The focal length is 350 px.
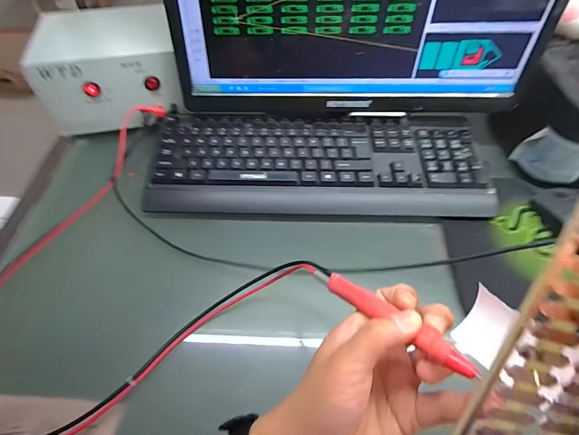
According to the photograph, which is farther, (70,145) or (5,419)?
(70,145)

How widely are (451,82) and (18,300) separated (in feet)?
1.897

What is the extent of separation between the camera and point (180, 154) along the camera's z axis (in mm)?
462

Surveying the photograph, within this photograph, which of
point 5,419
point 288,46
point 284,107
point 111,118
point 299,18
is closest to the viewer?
point 5,419

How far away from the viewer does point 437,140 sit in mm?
482

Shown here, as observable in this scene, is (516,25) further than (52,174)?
No

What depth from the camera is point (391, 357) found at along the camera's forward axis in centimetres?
23.2

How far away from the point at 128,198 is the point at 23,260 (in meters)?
0.134

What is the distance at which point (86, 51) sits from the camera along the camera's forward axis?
0.554 m

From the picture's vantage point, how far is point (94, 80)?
1.514 ft

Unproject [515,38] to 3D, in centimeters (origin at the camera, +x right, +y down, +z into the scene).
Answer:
(26.3, -20.9, 42.3)

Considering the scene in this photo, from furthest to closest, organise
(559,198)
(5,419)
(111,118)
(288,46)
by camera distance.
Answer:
(288,46), (111,118), (559,198), (5,419)

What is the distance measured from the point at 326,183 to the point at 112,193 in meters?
0.282

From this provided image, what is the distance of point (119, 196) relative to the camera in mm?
444

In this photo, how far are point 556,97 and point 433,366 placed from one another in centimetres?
39.8

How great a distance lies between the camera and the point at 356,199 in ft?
1.442

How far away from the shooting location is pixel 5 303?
36.1 centimetres

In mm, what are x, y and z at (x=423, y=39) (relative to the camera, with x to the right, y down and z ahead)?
(156, -209, 418)

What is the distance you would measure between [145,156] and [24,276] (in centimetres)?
20.1

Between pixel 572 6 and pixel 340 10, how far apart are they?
30.0 cm

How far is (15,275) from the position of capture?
1.235 feet

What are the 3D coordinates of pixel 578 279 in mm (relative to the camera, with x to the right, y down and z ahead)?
(123, 27, 156)

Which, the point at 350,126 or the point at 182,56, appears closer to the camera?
the point at 182,56
